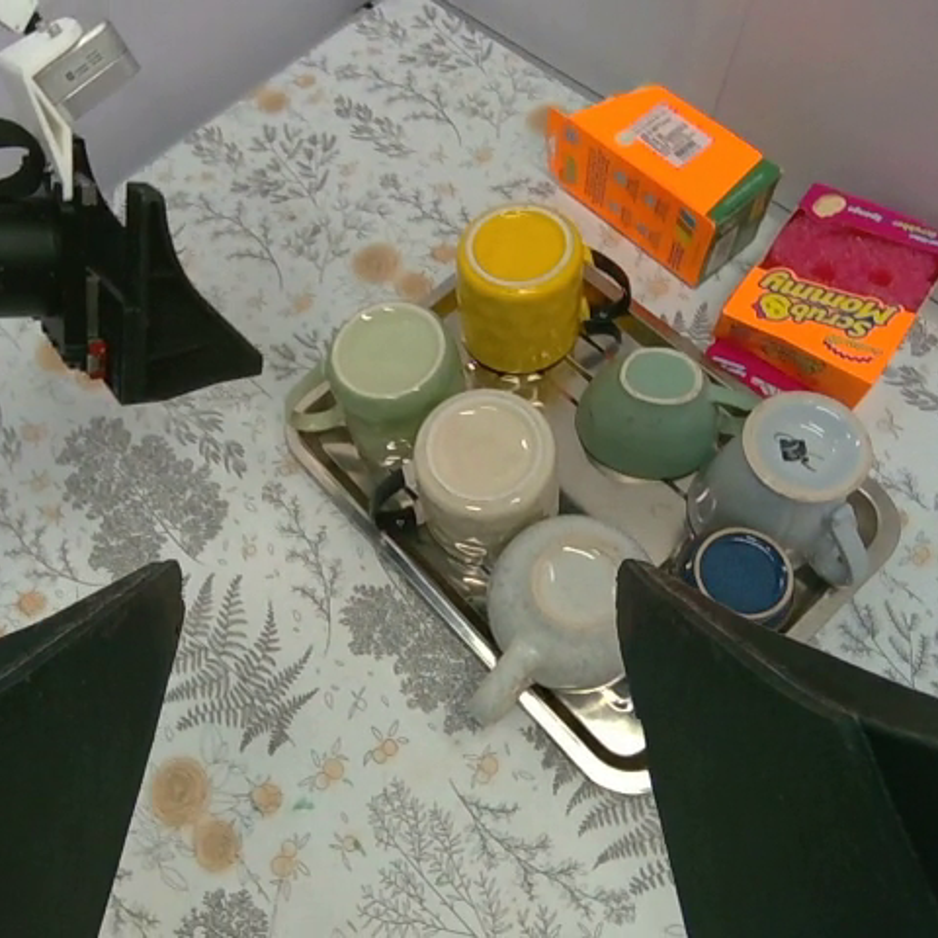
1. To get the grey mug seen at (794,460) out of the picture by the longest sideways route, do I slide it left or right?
left
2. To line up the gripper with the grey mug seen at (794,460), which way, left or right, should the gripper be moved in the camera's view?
right
